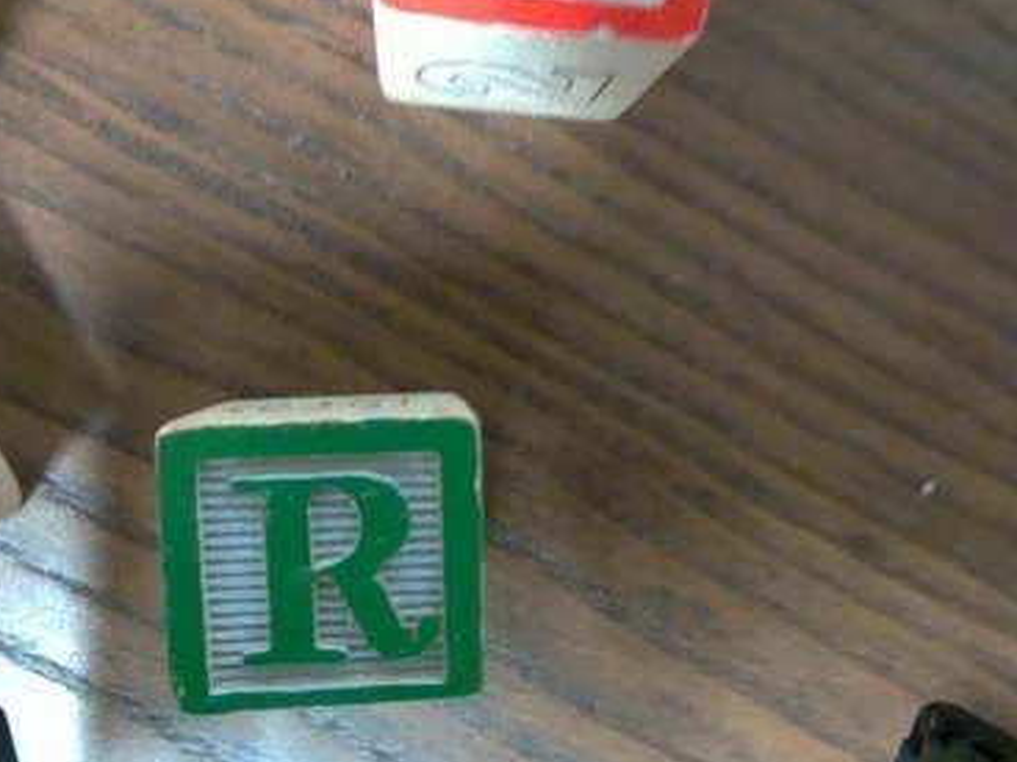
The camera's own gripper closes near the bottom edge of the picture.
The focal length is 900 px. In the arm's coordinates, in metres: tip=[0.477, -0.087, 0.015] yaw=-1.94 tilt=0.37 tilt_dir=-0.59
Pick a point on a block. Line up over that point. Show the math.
Block: at (317, 486)
Going straight down, the gripper lands at: (429, 683)
Gap right in the picture ≈ -0.012 m
Gap up in the picture ≈ 0.031 m
Picture right, in the arm's axes = (cos(yaw), sin(yaw)) = (cos(-1.94), sin(-1.94)) = (-0.361, -0.933)
Picture up, in the arm's axes = (-sin(yaw), cos(yaw)) = (0.933, -0.361)
Move = gap right · picture right + gap up · picture up = -0.012 · (-0.361, -0.933) + 0.031 · (0.933, -0.361) = (0.033, 0.000) m
Goal = tip + move = (0.477, -0.087) + (0.033, 0.000) = (0.510, -0.087) m
Distance to move = √(0.033² + 0.000²) = 0.033 m
Lined up before the move (within 0.02 m)? 0.033 ≥ 0.02, so no
